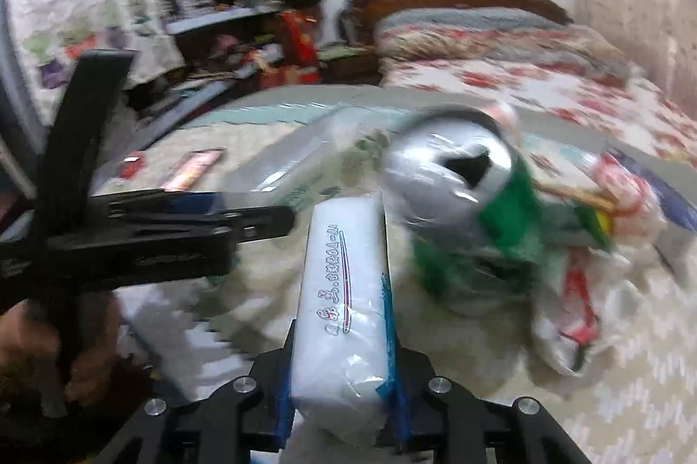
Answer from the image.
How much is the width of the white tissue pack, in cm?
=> 3.4 centimeters.
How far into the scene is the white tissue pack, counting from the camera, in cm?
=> 8.8 centimeters.
